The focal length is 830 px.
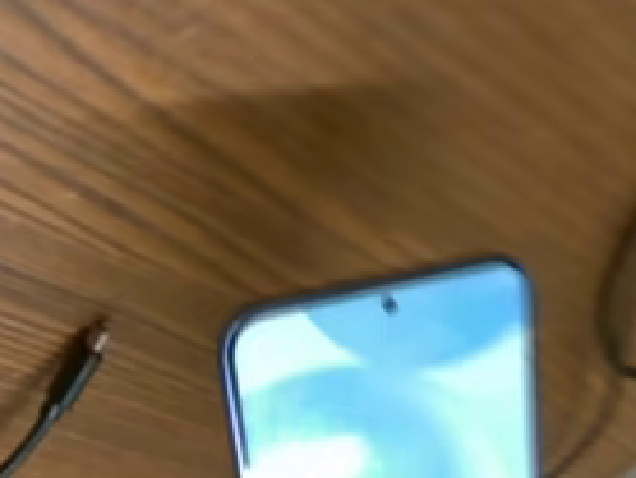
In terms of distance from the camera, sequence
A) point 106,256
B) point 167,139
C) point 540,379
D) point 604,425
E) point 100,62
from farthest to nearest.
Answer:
point 604,425, point 540,379, point 106,256, point 167,139, point 100,62

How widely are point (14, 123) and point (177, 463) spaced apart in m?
0.17

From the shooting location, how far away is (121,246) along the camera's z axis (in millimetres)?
252

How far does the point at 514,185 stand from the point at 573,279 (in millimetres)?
72

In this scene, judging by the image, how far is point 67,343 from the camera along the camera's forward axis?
0.27m

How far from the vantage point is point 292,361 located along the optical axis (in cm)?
17.5

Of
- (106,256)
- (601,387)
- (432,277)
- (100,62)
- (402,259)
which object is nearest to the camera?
(432,277)

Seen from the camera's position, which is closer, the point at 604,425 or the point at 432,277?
the point at 432,277

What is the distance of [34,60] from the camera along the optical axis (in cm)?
20.6

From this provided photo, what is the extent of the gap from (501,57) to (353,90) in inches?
1.87

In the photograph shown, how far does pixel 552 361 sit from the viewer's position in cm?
37.5

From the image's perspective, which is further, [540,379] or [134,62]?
[540,379]

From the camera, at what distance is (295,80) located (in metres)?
0.23

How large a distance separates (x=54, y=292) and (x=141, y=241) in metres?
0.03

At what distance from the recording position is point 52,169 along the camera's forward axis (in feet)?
0.75

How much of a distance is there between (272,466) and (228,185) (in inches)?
3.85

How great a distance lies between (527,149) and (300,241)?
0.271ft

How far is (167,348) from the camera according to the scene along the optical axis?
28.7cm

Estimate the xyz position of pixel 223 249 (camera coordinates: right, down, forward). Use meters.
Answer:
(-0.029, 0.003, 0.265)

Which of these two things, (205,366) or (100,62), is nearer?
(100,62)

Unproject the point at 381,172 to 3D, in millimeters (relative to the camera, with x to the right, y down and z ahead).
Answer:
(21, -21, 265)

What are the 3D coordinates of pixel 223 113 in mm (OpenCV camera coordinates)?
(-25, -34, 233)

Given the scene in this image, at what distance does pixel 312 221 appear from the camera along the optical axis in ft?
0.88
